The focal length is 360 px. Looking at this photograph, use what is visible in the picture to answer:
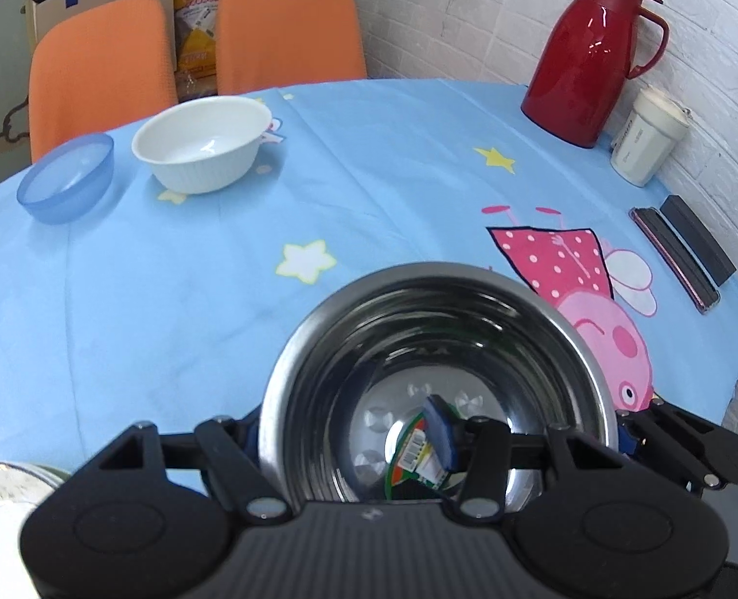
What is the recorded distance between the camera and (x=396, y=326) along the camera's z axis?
14.5 centimetres

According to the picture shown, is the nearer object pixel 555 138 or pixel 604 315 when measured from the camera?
pixel 604 315

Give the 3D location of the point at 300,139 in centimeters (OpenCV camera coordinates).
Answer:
(-6.6, -15.3, 32.0)

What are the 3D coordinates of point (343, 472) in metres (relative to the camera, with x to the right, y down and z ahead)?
(-0.010, 0.069, 0.133)

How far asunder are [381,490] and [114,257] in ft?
0.750

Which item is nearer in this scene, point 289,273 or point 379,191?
point 289,273

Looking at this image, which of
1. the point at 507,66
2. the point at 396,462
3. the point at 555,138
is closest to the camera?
the point at 396,462

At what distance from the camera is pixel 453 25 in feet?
2.124

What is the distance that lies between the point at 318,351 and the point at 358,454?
5.3 centimetres

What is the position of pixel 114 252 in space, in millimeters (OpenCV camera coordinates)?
(-183, -36, 214)

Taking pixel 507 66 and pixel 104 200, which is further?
pixel 507 66

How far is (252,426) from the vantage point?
11.3cm

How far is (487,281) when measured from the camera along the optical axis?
0.143 m

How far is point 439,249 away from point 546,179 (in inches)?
7.81

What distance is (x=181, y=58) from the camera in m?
0.793

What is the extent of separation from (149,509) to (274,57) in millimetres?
891

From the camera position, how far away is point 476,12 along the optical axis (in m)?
0.576

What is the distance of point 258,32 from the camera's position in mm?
629

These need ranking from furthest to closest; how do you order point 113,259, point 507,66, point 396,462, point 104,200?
point 507,66
point 104,200
point 113,259
point 396,462

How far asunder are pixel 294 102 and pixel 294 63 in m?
0.487

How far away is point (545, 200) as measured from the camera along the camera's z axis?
32.3cm

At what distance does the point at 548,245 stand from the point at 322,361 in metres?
0.238

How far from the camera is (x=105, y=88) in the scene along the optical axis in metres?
0.508
